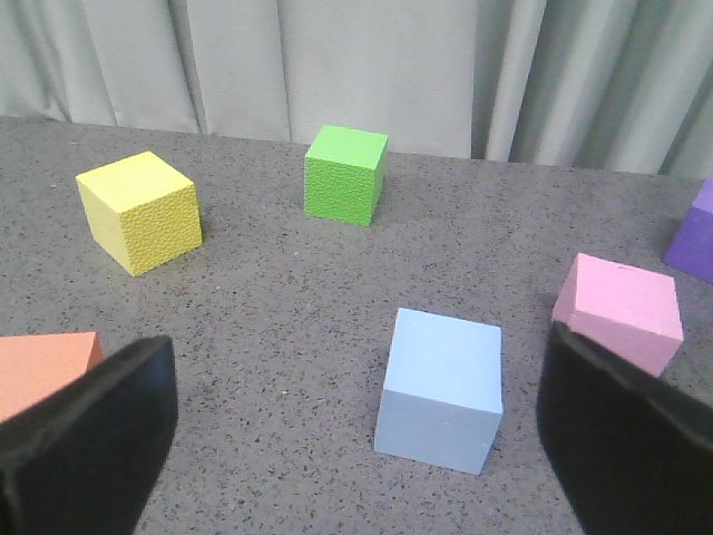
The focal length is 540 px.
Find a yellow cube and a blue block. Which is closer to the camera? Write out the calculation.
Yellow cube: at (139, 203), depth: about 38.4 cm
Blue block: at (441, 396), depth: about 27.9 cm
Compare the depths: 27.9 < 38.4
Closer to the camera: blue block
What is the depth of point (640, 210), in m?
0.536
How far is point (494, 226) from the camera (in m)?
0.498
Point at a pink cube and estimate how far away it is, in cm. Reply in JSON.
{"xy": [619, 305], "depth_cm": 34.0}
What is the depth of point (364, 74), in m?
0.546
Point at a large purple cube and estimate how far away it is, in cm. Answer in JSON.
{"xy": [689, 253], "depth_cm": 45.5}
